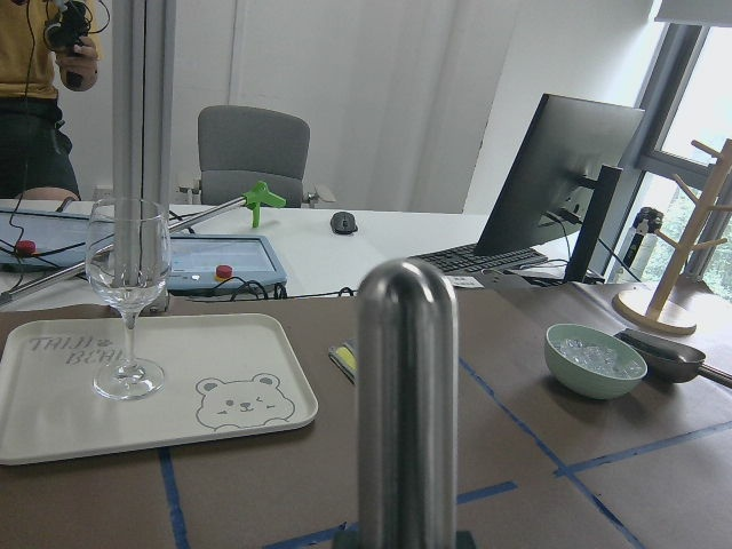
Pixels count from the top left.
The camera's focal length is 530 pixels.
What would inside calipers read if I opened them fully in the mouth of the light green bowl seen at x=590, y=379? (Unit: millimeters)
124
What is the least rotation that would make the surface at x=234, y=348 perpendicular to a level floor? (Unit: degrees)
89
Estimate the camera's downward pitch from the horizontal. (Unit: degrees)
24
